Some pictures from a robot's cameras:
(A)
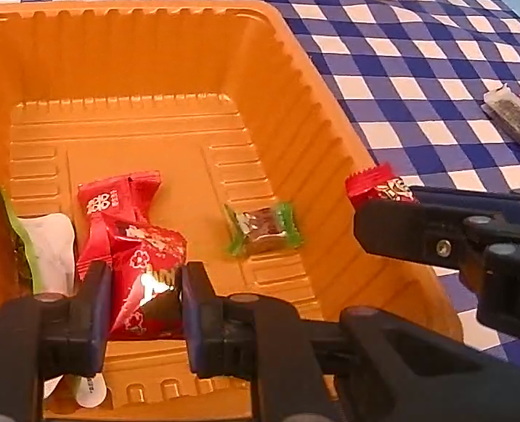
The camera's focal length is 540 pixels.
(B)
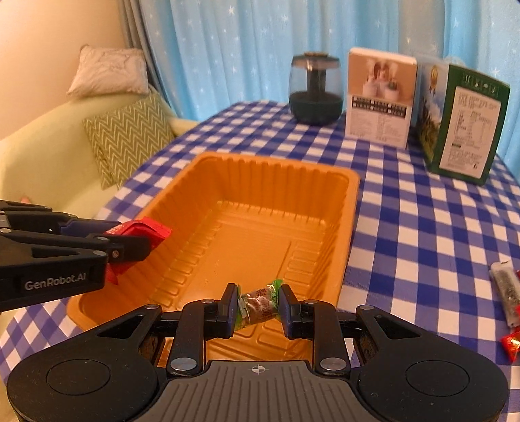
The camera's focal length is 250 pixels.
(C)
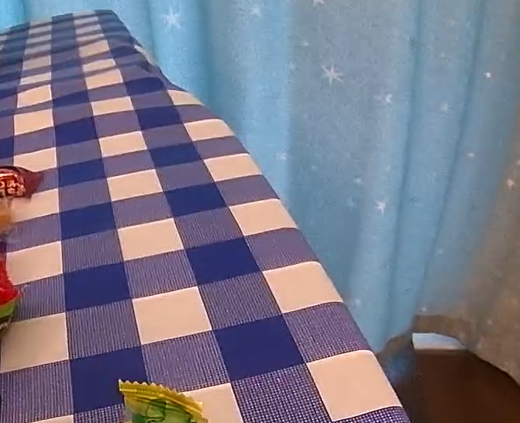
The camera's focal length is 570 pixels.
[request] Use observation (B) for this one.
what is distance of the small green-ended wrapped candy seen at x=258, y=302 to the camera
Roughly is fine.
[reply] Close to 133 mm.
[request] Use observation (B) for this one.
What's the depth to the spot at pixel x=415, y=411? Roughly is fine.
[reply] 33 mm or so.
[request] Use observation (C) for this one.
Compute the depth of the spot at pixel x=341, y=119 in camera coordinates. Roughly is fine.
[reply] Looks like 853 mm.
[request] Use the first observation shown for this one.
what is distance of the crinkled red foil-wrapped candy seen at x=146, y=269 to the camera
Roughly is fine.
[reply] Roughly 150 mm.
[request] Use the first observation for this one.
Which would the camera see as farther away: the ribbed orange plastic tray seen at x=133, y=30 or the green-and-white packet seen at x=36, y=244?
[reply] The more distant is the ribbed orange plastic tray.
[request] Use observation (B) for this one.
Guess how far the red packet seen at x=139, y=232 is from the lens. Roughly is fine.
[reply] Its depth is about 172 mm.
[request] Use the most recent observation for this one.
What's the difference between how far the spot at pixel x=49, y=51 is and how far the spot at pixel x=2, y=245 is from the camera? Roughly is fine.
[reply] About 279 mm further away.
